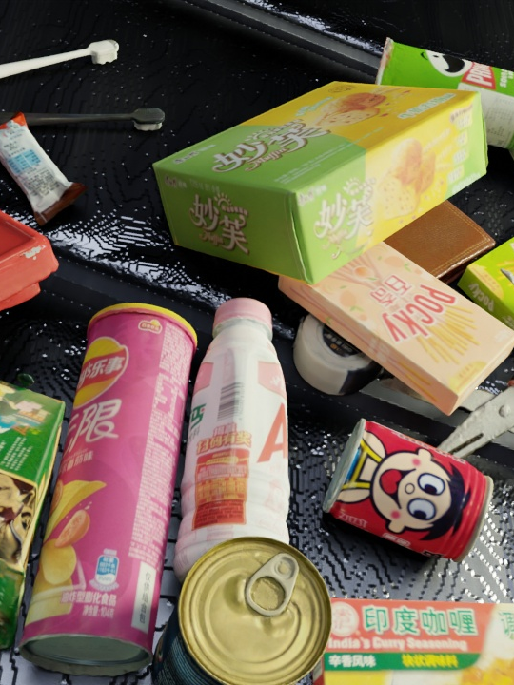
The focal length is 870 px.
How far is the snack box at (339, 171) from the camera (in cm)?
66.5
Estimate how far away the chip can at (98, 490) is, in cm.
51.5
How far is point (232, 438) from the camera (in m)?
0.521
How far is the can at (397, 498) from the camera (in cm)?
56.3
